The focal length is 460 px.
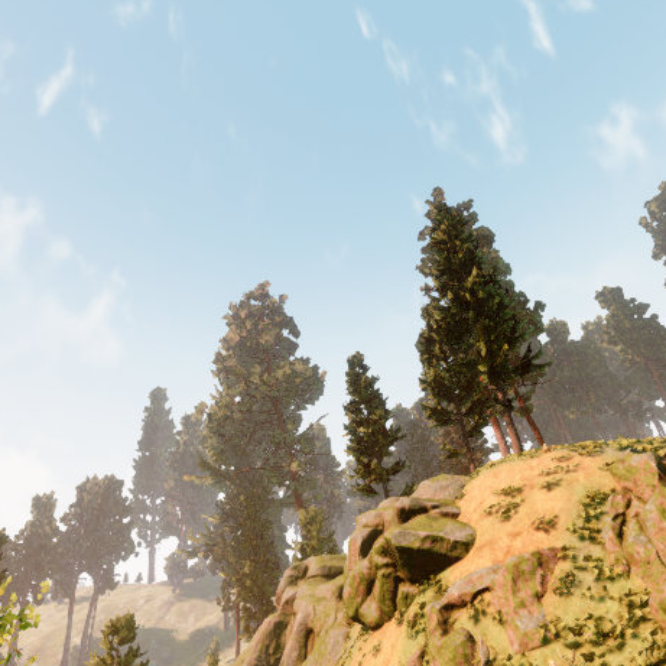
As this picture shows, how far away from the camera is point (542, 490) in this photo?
14.7 m

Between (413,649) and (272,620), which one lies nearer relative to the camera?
(413,649)

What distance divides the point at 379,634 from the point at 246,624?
49.1 meters

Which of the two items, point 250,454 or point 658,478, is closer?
point 658,478

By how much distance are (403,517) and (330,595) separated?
473 inches

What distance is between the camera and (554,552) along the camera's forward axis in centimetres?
1231

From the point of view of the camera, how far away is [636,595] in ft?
33.0

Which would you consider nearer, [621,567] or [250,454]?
[621,567]

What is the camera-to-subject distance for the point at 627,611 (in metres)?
9.89

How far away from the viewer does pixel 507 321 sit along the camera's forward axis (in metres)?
25.2

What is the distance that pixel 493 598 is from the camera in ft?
41.0

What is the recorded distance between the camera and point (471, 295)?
81.9ft

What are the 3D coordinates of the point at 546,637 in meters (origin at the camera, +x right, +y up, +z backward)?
(5.21, -7.45, -10.58)

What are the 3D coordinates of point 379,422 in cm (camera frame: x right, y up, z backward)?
(397, -764, -3802)

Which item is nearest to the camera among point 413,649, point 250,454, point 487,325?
point 413,649

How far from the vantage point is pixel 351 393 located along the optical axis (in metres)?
40.8

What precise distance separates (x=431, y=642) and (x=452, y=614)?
3.40ft

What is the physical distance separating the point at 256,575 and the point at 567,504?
5579 cm

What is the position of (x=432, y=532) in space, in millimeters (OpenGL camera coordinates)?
(3483, -6959, -15478)

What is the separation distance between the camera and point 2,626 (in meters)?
6.45

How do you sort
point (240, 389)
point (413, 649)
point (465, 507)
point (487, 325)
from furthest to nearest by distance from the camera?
1. point (240, 389)
2. point (487, 325)
3. point (465, 507)
4. point (413, 649)

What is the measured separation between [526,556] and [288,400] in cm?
5843

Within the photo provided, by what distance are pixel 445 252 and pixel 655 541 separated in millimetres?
18816
